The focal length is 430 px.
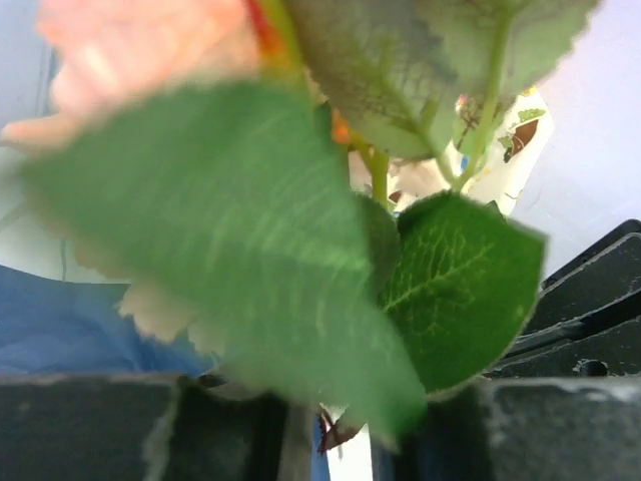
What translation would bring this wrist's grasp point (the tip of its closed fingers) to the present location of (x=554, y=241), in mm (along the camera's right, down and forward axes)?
(382, -18, 547)

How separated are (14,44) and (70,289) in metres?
0.337

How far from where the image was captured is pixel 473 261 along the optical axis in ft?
0.316

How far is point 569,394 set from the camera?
3.2 centimetres

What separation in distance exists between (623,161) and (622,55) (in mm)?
146

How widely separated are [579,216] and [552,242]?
0.196 feet

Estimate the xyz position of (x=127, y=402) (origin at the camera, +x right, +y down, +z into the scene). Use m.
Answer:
(-0.015, 0.012, 0.033)

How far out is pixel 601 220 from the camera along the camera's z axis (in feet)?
2.110

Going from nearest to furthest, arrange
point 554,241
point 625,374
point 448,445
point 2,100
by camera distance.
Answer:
point 448,445 → point 625,374 → point 2,100 → point 554,241

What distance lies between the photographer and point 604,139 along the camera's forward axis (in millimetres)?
607

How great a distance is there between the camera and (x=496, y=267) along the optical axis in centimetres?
9.3

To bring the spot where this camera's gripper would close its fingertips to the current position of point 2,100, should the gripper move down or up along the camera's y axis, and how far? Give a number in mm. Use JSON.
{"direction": "up", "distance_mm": 209}

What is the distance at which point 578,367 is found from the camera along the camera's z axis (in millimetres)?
152

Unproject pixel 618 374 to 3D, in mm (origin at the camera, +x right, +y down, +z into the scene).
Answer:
(106, 47, 146)

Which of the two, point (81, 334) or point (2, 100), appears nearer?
point (81, 334)

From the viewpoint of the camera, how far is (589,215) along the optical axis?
0.651 meters

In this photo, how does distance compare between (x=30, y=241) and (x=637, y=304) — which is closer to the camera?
(x=637, y=304)

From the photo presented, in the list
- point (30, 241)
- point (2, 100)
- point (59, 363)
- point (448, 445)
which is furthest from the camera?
point (2, 100)

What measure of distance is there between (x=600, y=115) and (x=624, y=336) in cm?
58.0

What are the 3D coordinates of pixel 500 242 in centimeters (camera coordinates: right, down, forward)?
(4.0, 0.0, 9.5)

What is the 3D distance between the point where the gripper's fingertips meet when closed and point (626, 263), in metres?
0.112

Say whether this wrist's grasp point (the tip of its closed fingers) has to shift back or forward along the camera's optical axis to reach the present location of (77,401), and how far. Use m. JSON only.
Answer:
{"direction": "back", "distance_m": 0.115}

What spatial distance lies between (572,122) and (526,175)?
18.4 cm

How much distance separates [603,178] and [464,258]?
0.662 m

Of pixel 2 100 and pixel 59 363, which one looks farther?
pixel 2 100

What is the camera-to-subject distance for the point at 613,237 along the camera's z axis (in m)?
0.169

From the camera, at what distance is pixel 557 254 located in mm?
699
